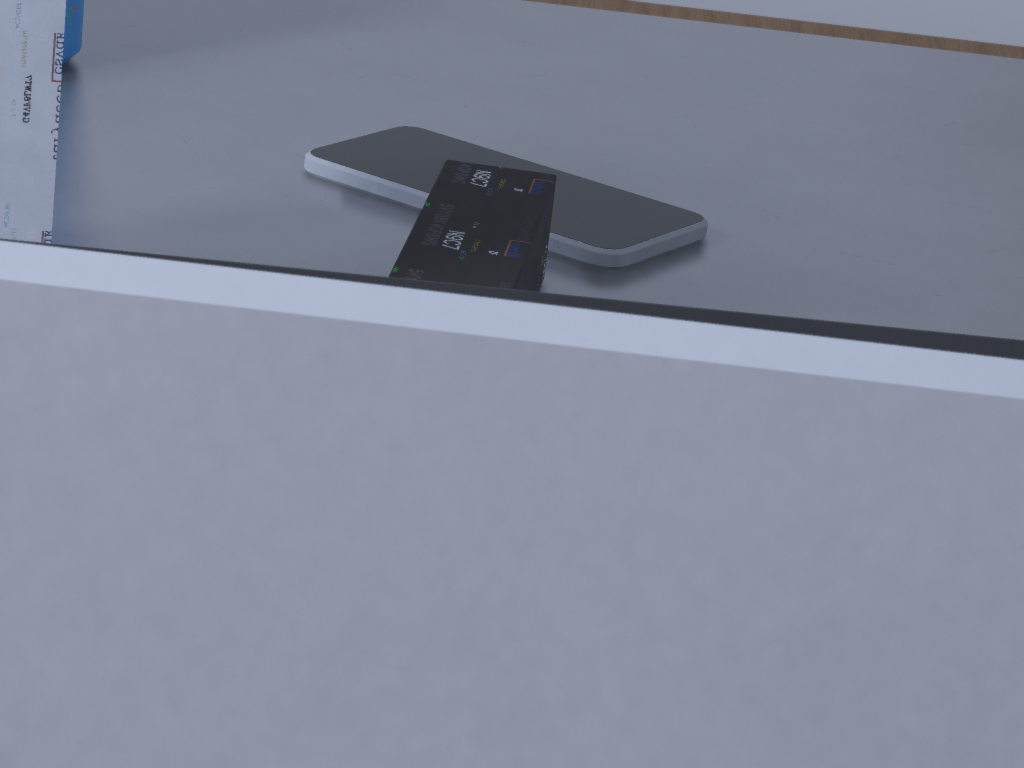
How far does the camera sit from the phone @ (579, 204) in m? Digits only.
1.23

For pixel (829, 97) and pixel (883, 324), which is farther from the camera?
pixel (829, 97)

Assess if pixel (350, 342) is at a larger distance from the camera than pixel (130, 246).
no

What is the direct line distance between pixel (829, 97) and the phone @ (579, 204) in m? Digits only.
0.27

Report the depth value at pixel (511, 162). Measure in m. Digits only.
1.27

